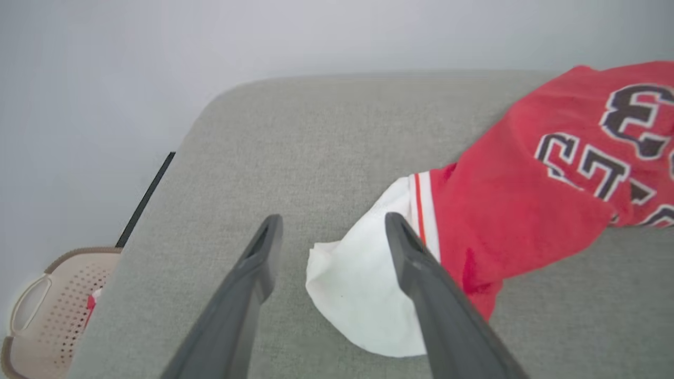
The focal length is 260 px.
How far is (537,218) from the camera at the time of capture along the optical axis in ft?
0.51

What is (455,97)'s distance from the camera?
32.2cm

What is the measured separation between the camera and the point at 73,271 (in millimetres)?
531

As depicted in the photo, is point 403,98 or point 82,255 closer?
point 403,98

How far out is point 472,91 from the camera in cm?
32.6

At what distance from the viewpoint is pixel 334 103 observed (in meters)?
0.35

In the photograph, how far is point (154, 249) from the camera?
0.841ft

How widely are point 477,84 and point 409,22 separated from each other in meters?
0.20

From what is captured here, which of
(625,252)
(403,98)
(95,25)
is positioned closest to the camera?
(625,252)

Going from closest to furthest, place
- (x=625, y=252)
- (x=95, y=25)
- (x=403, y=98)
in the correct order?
(x=625, y=252)
(x=403, y=98)
(x=95, y=25)

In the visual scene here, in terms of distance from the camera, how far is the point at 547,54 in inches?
18.75

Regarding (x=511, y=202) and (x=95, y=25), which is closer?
(x=511, y=202)

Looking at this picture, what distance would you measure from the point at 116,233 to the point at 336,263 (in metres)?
0.76

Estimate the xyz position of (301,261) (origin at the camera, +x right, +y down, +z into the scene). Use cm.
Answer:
(-2.9, 6.7, 21.9)

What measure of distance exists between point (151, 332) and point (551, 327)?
0.30 meters

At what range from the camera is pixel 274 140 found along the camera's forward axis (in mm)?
320

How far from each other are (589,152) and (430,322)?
0.642 feet

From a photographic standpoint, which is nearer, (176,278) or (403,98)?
(176,278)

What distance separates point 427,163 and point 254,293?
0.23 m

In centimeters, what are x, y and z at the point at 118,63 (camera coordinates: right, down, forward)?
(-50.1, -27.4, 57.2)

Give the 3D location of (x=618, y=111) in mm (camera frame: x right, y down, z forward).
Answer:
(213, -54, 185)

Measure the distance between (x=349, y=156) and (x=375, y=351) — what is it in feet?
0.59

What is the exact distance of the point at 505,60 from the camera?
0.49 meters
